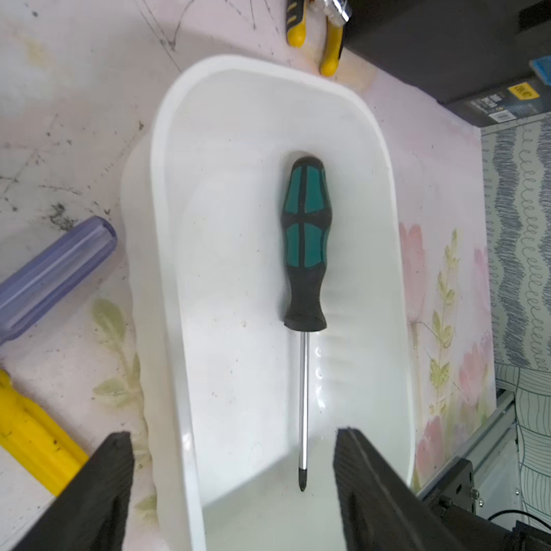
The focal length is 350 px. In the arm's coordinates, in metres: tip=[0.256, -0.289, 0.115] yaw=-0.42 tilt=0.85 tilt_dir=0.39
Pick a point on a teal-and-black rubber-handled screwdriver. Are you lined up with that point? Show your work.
Teal-and-black rubber-handled screwdriver: pixel (308, 200)
Going straight down, the gripper lands at: (171, 415)
Error right in the image ≈ 0.111 m
Error up in the image ≈ 0.095 m
Image right, in the arm's axes = (cos(yaw), sin(yaw)) = (cos(-0.42), sin(-0.42)) = (0.913, -0.408)
Image up, in the arm's axes = (-sin(yaw), cos(yaw)) = (0.408, 0.913)
Move = error right × image right + error up × image up = 0.111 × (0.913, -0.408) + 0.095 × (0.408, 0.913) = (0.140, 0.041) m
Target = tip + move = (0.256, -0.289) + (0.140, 0.041) = (0.396, -0.248) m
Distance to move = √(0.140² + 0.041²) = 0.146 m
Lined up (within 0.02 m)? 0.146 ≥ 0.02, so no
